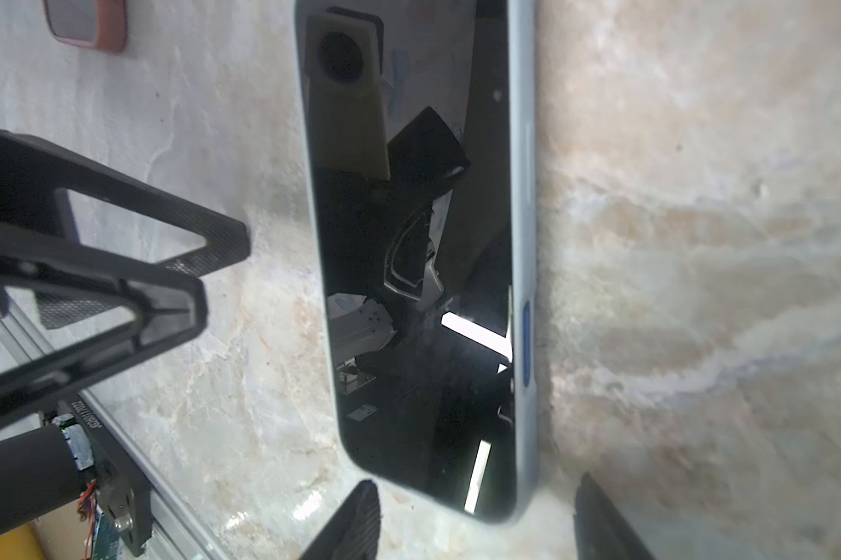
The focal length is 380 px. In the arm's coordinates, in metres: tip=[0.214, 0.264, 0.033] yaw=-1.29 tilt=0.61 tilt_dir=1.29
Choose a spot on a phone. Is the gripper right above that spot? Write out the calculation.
Phone: pixel (413, 28)
Spot straight below the gripper: (492, 478)
Gap right in the picture ≈ -0.021 m
Gap up in the picture ≈ 0.110 m
Picture right, in the arm's axes = (cos(yaw), sin(yaw)) = (cos(-1.29), sin(-1.29)) = (0.277, -0.961)
Picture up, in the arm's axes = (-sin(yaw), cos(yaw)) = (0.961, 0.277)
Move = gap right × picture right + gap up × picture up = -0.021 × (0.277, -0.961) + 0.110 × (0.961, 0.277) = (0.100, 0.051) m
New position = tip + move = (0.214, 0.264) + (0.100, 0.051) = (0.314, 0.315) m
Length of the move = √(0.100² + 0.051²) = 0.112 m
Lined up (within 0.02 m)? 0.112 ≥ 0.02, so no
